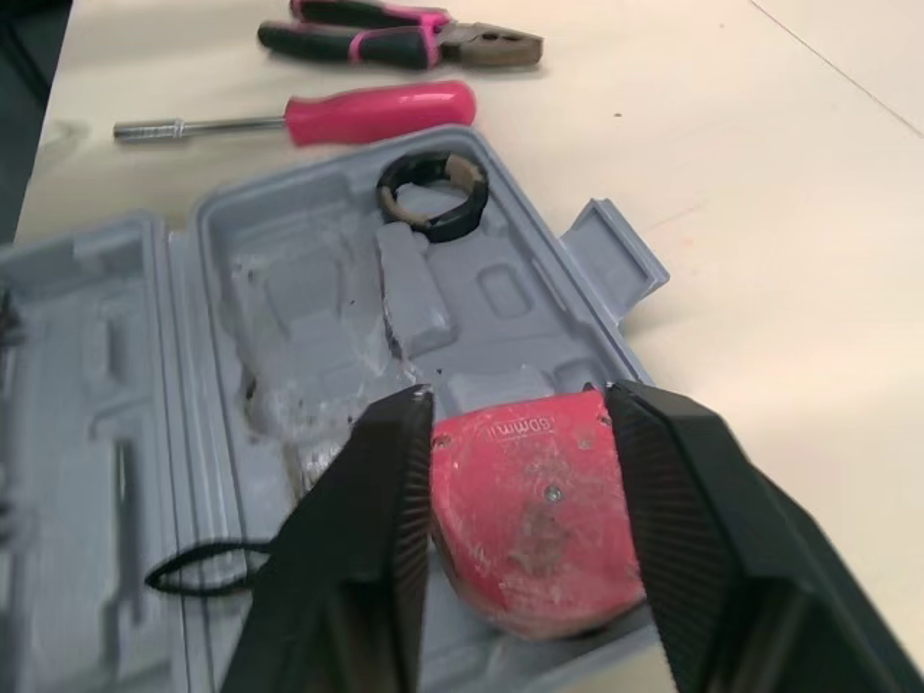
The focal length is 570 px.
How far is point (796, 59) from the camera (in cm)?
29.1
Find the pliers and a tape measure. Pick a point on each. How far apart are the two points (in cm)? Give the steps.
Pliers: pixel (404, 36), depth ≈ 29.8 cm
Tape measure: pixel (536, 491), depth ≈ 14.3 cm
Difference across the image ≈ 20.8 cm
Depth difference = 29.8 - 14.3 = 15.5 cm
Total distance = sqrt(difference across the image^2 + depth difference^2) = sqrt(20.8^2 + 15.5^2) = 25.9 cm
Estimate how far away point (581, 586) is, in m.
0.130
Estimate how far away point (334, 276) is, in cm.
21.7
